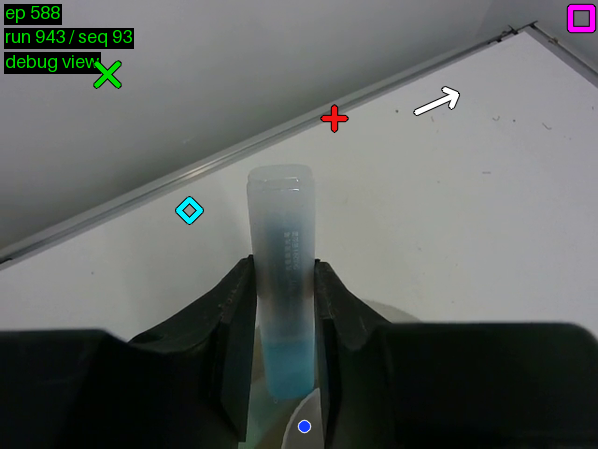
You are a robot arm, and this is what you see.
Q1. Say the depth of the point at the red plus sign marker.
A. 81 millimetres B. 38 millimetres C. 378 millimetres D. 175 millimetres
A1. C. 378 millimetres

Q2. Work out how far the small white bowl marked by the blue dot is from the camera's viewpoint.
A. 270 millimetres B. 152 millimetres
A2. B. 152 millimetres

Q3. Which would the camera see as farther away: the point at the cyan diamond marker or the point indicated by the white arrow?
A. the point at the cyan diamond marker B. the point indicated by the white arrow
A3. B. the point indicated by the white arrow

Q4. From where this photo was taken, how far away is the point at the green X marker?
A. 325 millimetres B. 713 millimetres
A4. A. 325 millimetres

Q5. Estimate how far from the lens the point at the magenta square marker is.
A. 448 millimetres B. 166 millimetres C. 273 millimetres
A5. A. 448 millimetres

